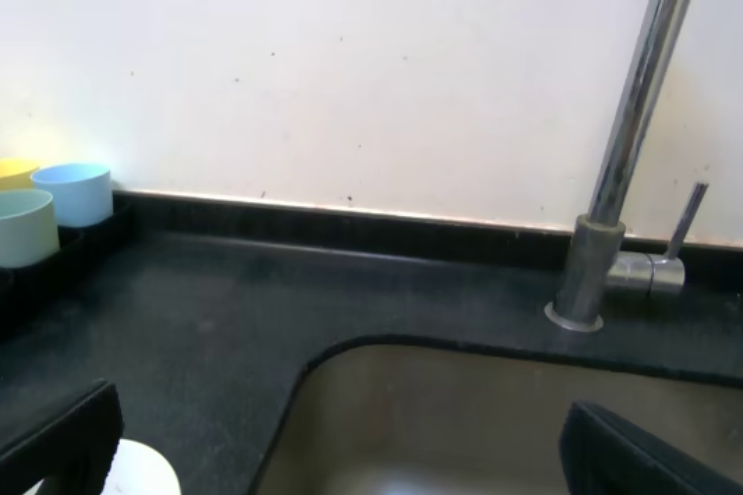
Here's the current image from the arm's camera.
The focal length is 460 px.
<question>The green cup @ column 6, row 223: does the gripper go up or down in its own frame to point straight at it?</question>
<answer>down</answer>
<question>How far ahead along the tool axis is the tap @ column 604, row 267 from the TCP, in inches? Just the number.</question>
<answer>10.3</answer>
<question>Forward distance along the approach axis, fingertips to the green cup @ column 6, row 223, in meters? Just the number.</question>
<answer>0.275</answer>
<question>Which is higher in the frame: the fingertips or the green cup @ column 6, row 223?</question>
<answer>the green cup @ column 6, row 223</answer>
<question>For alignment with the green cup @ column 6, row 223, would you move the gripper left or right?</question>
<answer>left</answer>
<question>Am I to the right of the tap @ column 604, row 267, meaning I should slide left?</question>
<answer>no</answer>
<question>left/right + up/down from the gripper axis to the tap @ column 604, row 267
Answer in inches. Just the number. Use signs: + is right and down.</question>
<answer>8.5, 4.5</answer>
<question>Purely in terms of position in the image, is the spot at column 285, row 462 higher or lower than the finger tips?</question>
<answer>lower</answer>
